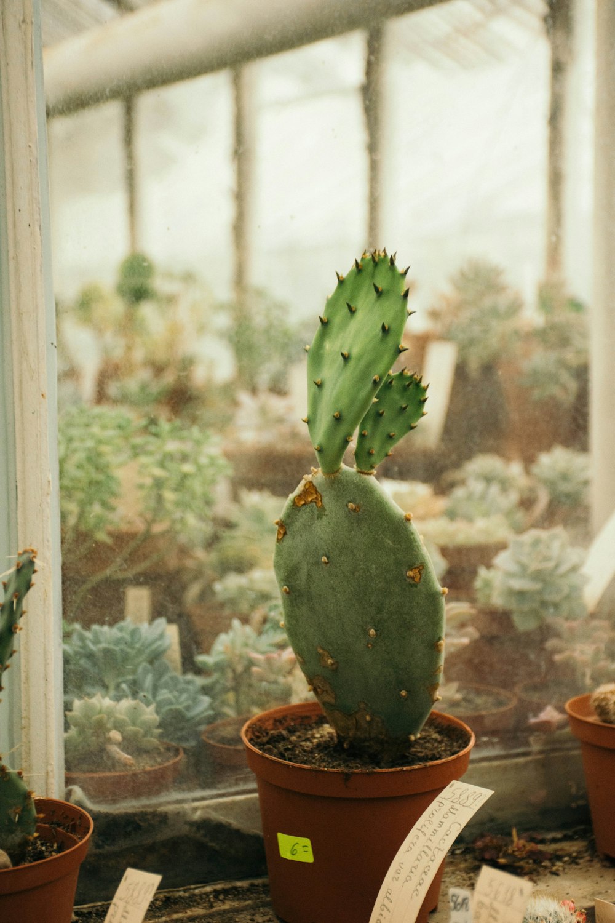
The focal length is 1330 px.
Does the pot rim at [347, 775] sit beyond the 200 cm mark from the camera? (Y/N) N
please estimate depth for the small cactus in pot at [362, 527]
(in centimeters) 79 cm
The point at [107, 383] — depth, in centimeters? 97 cm
Compute the depth of the point at [336, 510] in camera coordinates. (in centimeters) 80 cm
How far does the point at [333, 411] lie from the point of view of this shot, in centimeters? 78 cm
How far does the point at [71, 688] lie from the point of view of this shot, in centimeters? 89 cm
